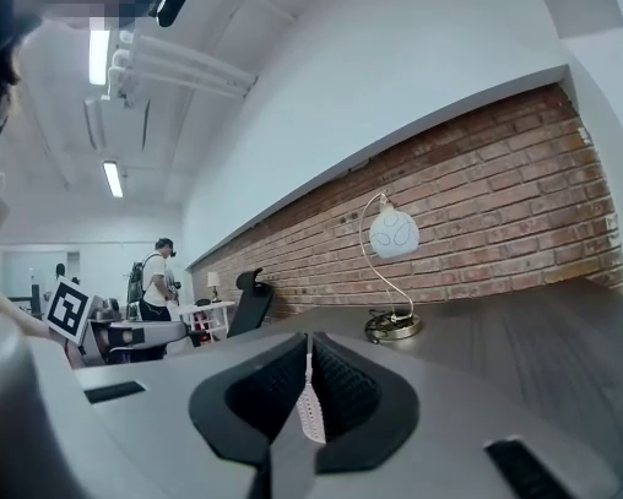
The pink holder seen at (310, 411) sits 20.0 cm from the camera.
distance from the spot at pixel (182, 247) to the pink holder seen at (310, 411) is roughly 500.7 cm
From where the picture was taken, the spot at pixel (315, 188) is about 108.3 cm away.
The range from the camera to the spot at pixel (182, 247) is 404.8 cm.
